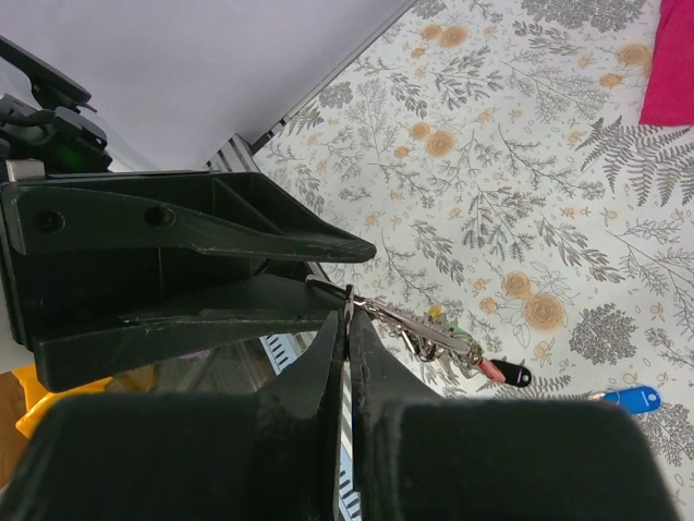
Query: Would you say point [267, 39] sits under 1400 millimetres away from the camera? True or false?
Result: True
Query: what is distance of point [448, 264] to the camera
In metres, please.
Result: 0.519 metres
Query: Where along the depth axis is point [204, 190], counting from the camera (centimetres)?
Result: 18.5 centimetres
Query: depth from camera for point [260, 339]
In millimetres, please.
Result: 610 millimetres
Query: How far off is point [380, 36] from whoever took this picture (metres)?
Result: 0.700 metres
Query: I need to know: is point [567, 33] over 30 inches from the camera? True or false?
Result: False
